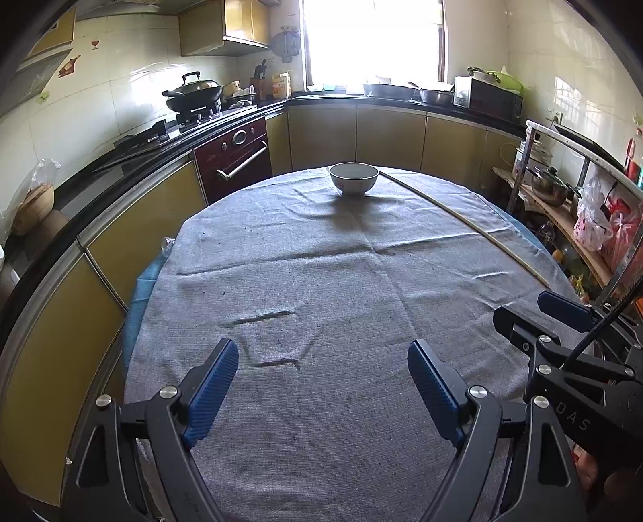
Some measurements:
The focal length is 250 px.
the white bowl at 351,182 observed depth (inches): 19.9
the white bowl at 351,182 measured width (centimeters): 10.1
